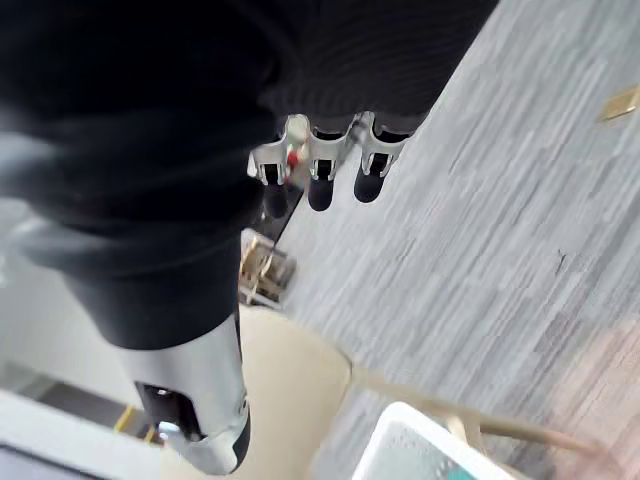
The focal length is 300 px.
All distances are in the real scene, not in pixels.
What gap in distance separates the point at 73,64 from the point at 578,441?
3.093 ft

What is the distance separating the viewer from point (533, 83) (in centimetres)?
135.7

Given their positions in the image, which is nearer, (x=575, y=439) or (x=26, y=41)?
(x=26, y=41)

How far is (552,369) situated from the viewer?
74.9cm

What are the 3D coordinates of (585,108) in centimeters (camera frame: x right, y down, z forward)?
(91.8, -48.3, 99.9)

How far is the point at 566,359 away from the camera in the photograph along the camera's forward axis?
0.73 meters

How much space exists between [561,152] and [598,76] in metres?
0.28

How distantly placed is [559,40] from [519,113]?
0.34 meters

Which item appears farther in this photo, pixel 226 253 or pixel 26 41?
pixel 226 253

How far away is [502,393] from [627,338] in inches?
13.25

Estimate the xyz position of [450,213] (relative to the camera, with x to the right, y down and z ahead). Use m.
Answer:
(0.717, -0.200, 1.567)

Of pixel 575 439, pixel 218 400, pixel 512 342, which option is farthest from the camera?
pixel 512 342

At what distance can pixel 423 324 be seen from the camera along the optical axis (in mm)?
1355

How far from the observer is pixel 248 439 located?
0.10 meters

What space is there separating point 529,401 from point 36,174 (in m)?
1.02

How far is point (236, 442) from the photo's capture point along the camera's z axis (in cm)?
9.3

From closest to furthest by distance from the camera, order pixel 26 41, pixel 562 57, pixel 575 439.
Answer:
pixel 26 41 → pixel 575 439 → pixel 562 57

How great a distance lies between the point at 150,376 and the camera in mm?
69

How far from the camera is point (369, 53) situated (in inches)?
2.35

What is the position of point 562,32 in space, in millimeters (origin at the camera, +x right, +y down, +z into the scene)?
(1104, -970, 1301)

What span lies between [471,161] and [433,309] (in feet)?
2.72

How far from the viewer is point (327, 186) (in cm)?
18.3

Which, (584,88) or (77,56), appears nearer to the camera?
(77,56)
